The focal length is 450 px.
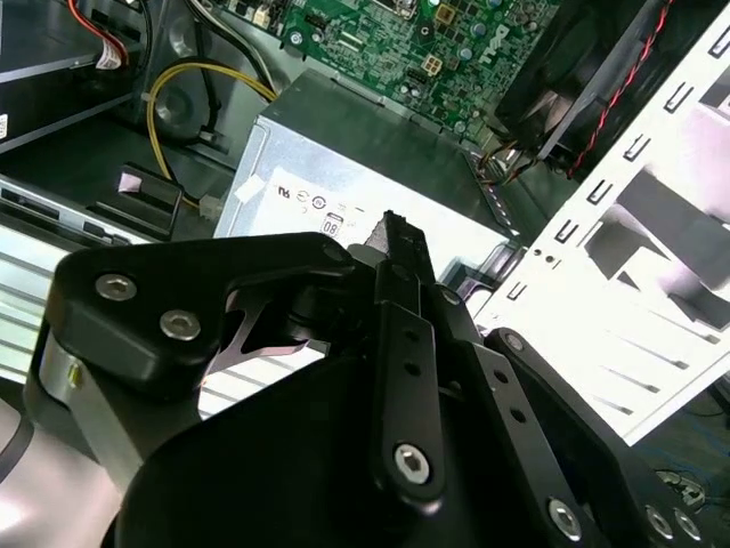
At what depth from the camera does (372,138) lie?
253 mm

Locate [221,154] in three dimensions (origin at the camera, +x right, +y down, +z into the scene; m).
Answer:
(-0.114, -0.094, 0.362)

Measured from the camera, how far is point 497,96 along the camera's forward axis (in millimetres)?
322

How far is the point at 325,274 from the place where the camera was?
110 millimetres

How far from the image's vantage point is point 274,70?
32.7 cm

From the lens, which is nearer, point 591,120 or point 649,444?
point 591,120

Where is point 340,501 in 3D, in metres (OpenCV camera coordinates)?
(-0.003, 0.032, 0.063)

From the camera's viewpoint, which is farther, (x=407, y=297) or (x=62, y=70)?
(x=62, y=70)

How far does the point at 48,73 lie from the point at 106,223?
0.289 feet

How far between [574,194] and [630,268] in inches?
10.15

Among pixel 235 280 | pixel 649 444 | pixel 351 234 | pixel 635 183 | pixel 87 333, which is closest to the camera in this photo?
pixel 87 333

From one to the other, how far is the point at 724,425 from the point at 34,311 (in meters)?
2.156

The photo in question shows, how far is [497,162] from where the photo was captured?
0.957 ft

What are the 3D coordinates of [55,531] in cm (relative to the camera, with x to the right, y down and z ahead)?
(-25.8, 21.8, 37.5)

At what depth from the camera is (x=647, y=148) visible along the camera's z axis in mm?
182

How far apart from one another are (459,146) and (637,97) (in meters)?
0.172

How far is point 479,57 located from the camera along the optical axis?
309 millimetres

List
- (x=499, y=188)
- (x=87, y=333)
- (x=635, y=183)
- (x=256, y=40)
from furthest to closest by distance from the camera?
(x=635, y=183)
(x=256, y=40)
(x=499, y=188)
(x=87, y=333)

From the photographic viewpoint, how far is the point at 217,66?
29.3cm

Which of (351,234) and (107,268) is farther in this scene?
(351,234)

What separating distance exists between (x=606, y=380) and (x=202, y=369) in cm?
51.5

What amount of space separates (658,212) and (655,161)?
0.055m

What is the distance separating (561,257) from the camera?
0.695 ft
